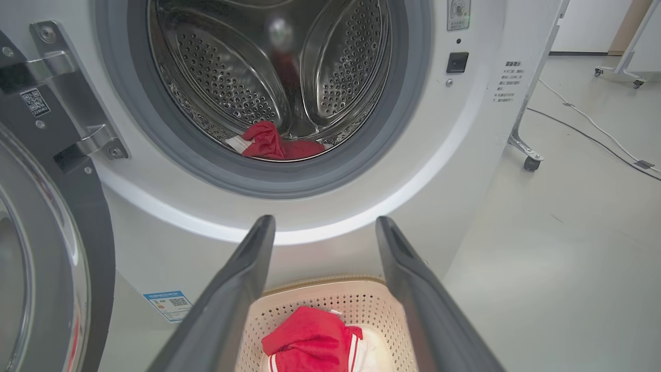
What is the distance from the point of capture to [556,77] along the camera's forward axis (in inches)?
70.17

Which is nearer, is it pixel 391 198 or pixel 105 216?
pixel 105 216

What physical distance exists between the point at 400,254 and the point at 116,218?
1.208 ft

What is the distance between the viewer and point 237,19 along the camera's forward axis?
0.500 m

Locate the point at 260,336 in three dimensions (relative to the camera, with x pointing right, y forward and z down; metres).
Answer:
(-0.118, 0.431, 0.232)

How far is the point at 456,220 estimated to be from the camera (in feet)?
1.342

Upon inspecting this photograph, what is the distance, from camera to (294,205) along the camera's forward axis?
360mm

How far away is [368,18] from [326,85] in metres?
0.158

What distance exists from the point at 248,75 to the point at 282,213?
1.293 ft

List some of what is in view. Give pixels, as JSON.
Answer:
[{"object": "cable", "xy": [583, 134]}]

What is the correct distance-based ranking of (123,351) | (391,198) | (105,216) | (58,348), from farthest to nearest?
(123,351)
(391,198)
(105,216)
(58,348)

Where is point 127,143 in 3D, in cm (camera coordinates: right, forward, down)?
(-22.5, 27.3, -6.6)

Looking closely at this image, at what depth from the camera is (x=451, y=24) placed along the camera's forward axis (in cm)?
24.0

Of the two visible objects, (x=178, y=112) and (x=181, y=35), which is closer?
(x=178, y=112)

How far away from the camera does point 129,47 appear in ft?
0.714

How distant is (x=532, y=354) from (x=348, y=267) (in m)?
0.381

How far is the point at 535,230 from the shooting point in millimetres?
686

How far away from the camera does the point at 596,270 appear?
579 mm
